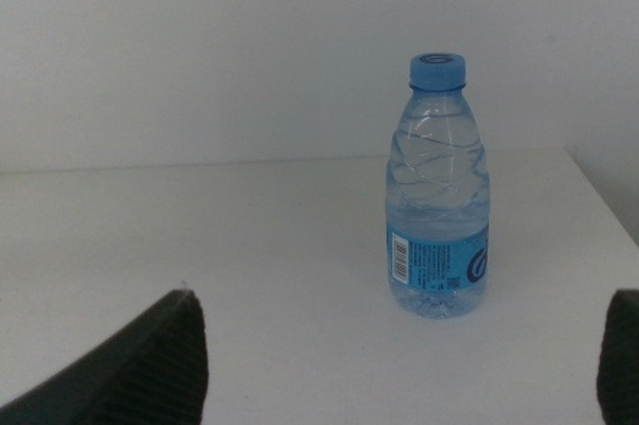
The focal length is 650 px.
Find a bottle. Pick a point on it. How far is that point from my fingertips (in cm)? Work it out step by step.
Where the fingertips would meet: pixel (405, 338), depth ≈ 11.9 cm
Bottle: pixel (437, 185), depth ≈ 39.0 cm
Forward = object depth − fingertip depth = 39.0 − 11.9 = 27.1 cm
Right of the fingertips ≈ 3.4 cm
Down from the fingertips ≈ -2.0 cm
Straight-line distance = √(forward² + right² + down²) = √(27.1² + 3.4² + (-2.0)²) = 27.4 cm
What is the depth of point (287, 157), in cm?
66.0
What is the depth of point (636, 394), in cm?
10.4
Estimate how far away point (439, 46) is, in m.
0.610
